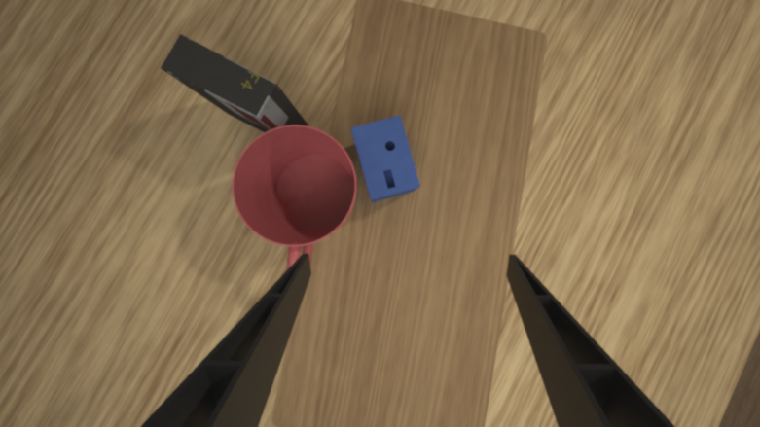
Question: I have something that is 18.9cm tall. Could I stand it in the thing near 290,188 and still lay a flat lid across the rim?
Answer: Nope.

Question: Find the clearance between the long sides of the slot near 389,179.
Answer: About 0.7cm.

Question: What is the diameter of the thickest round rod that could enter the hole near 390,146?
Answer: About 0.9cm.

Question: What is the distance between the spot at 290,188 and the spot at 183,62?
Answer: About 14.9cm.

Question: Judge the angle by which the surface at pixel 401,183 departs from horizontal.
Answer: About 0°.

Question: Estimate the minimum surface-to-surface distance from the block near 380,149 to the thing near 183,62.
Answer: About 5.3cm.

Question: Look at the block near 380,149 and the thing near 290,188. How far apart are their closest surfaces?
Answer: About 0.7cm.

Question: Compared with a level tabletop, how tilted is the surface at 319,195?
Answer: About 0°.

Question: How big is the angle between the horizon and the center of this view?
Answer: About 90°.

